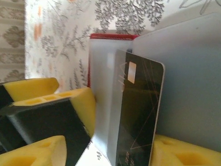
In terms of distance to the camera, between the surface at (125, 103) and the sleeves at (193, 85) the larger belongs to the surface at (125, 103).
The estimated depth of the black credit card at (139, 117) from the camera is nine centimetres.
The distance of the surface at (54, 63) from the surface at (8, 164) is about twenty-two centimetres.
